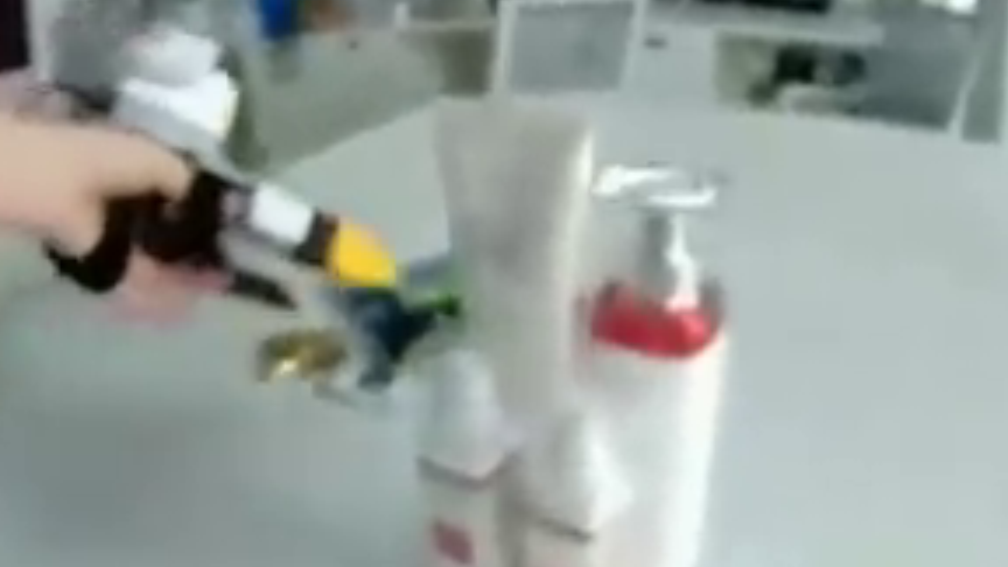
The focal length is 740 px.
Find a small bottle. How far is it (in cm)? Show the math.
Pixel: (572, 474)
Opposite edges: (523, 540), (614, 543)
Apparent size = √((614 − 523)² + (543 − 540)²) = 91 px
Real size ≈ 2.7 cm
Depth = focal length × real size / apparent size = 740 × 2.7 / 91 = 22.0 cm
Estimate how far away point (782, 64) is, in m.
2.223
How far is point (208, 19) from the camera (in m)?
3.046
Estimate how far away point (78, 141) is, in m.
0.317
